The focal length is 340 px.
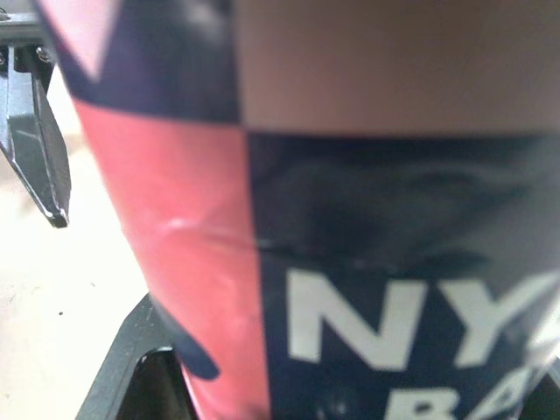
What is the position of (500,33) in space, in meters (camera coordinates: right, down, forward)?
(0.031, -0.025, 0.048)

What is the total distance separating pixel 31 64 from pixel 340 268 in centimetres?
13.9

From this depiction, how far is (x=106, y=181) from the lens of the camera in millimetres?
74

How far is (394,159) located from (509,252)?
0.03 m

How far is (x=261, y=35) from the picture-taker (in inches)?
2.00

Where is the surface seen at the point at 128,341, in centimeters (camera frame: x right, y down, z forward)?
(-3.1, 2.6, 6.8)

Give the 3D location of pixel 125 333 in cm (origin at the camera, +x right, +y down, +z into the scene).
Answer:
(-3.1, 2.5, 6.9)

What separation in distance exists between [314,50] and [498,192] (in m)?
0.04

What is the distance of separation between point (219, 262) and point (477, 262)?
48mm

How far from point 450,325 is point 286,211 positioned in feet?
0.13

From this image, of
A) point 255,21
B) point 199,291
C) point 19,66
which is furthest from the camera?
point 19,66

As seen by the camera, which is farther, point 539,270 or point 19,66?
point 19,66

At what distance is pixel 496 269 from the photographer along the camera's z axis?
0.203ft

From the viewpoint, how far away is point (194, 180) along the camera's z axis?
2.44 inches

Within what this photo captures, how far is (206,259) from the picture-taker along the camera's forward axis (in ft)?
0.22

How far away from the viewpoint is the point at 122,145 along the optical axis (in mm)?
64

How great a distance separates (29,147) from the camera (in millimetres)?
104

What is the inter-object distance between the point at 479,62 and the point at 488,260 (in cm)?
3.4

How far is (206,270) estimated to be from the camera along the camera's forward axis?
0.07m

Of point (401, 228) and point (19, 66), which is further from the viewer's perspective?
point (19, 66)

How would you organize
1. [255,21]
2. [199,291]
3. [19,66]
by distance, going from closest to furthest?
1. [255,21]
2. [199,291]
3. [19,66]

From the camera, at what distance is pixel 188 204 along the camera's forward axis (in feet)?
0.21
